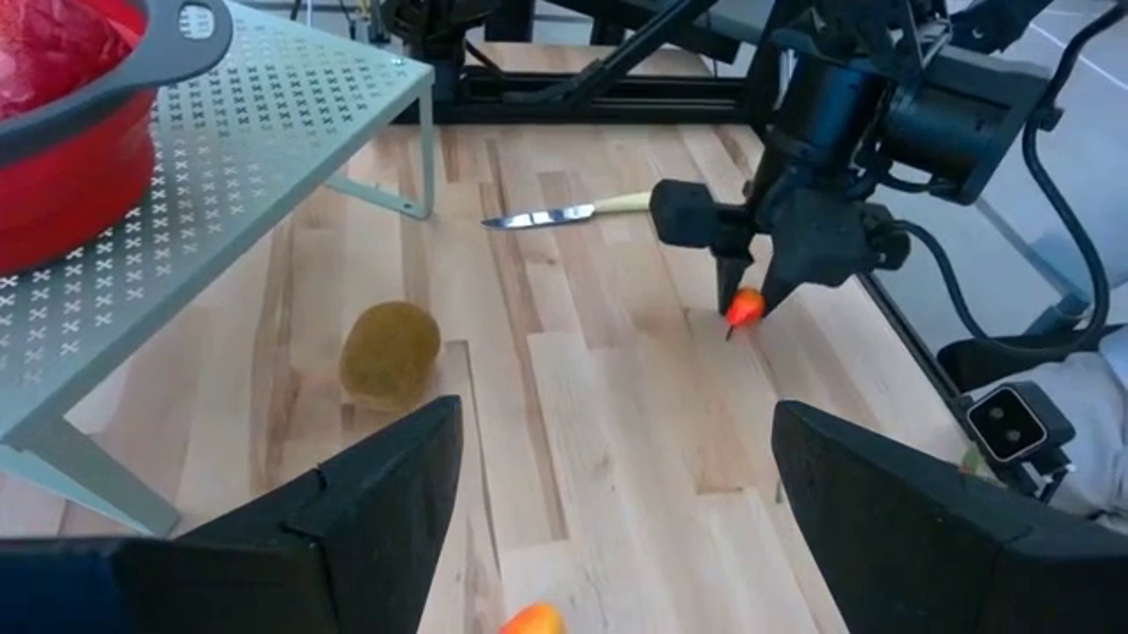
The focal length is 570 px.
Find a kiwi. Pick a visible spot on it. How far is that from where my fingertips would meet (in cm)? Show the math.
Where the fingertips would meet: at (622, 421), depth: about 11.0 cm
Kiwi: at (393, 342), depth: about 36.0 cm
Ahead = object depth - fingertip depth = 36.0 - 11.0 = 25.0 cm
Right of the fingertips: about -12.1 cm
Down from the fingertips: about -0.6 cm
Total distance = sqrt(ahead^2 + right^2 + down^2) = sqrt(25.0^2 + (-12.1)^2 + (-0.6)^2) = 27.8 cm
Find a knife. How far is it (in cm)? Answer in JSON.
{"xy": [617, 203], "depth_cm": 53.0}
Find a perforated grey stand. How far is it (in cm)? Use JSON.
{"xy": [265, 124], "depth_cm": 32.7}
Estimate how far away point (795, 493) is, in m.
0.098
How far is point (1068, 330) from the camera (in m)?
0.789
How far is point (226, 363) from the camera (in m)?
0.379
